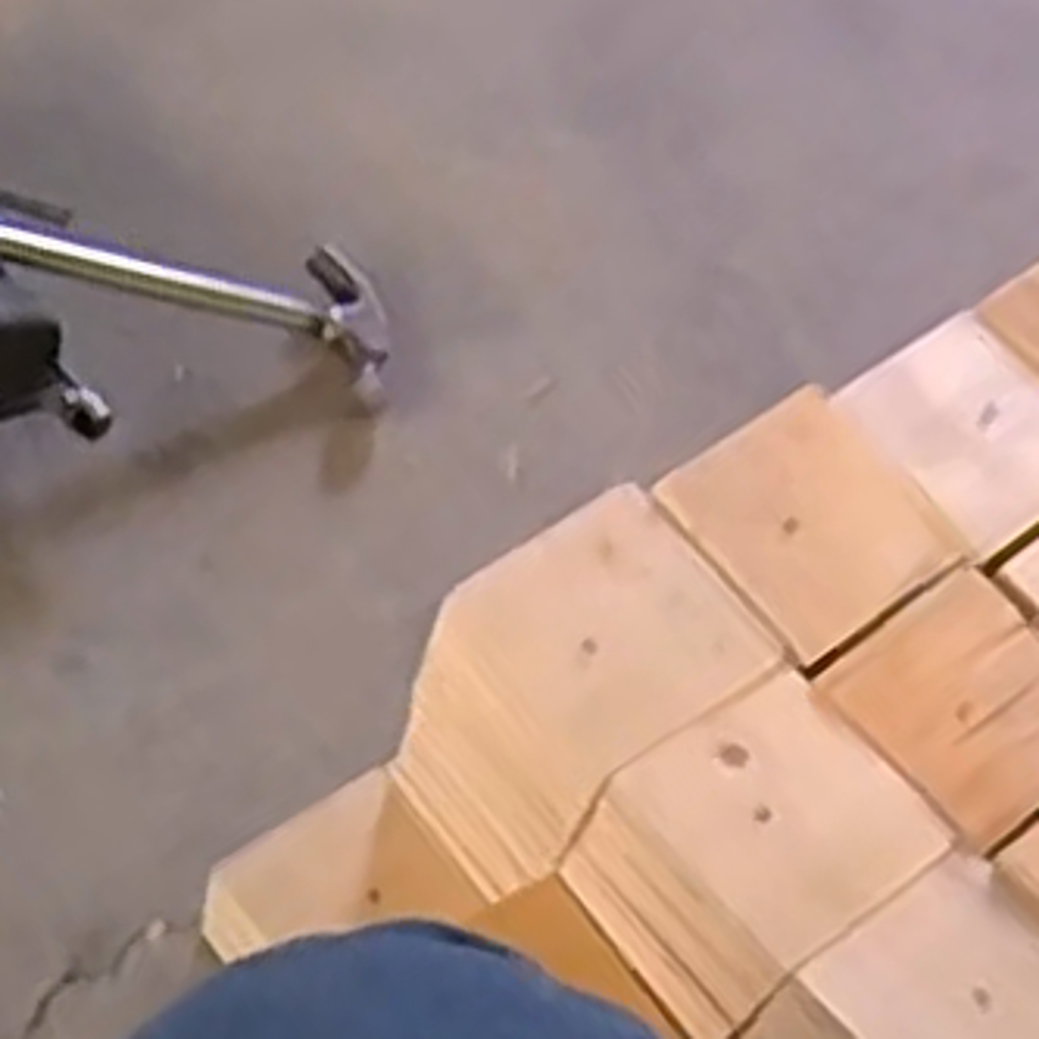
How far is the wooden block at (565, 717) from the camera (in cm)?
75.8
